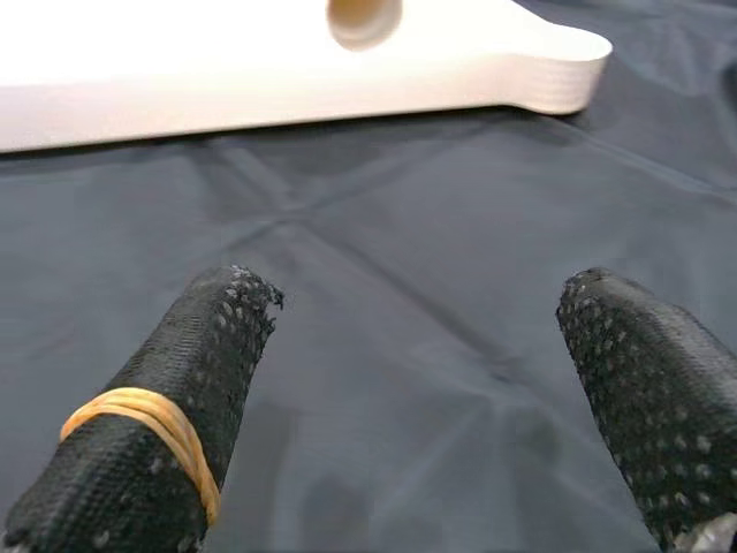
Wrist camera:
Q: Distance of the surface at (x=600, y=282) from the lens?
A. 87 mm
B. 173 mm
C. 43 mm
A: A. 87 mm
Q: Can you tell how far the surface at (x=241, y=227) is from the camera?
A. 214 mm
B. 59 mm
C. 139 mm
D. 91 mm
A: A. 214 mm
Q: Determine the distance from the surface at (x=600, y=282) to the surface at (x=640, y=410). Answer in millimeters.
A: 25 mm.
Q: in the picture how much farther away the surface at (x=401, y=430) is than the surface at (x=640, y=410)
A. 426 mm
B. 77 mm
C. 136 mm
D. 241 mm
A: B. 77 mm
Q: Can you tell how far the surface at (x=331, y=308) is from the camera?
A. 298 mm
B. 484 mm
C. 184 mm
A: C. 184 mm
